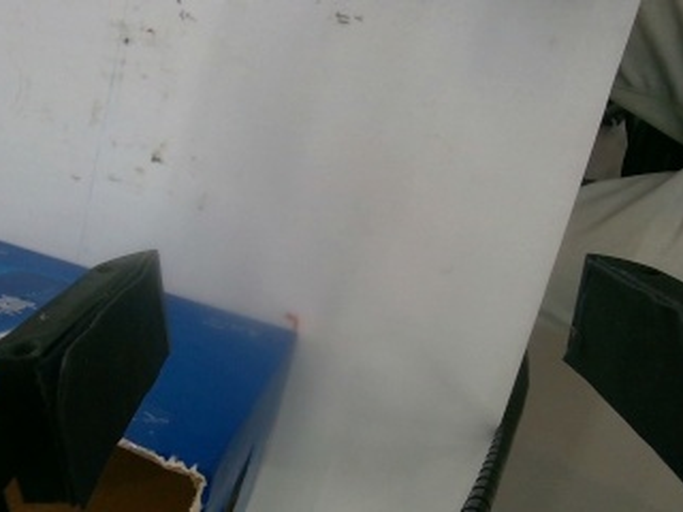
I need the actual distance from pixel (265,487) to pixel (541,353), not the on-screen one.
76.6 cm
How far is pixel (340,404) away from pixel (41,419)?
25.6 cm
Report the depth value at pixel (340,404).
30.2 cm
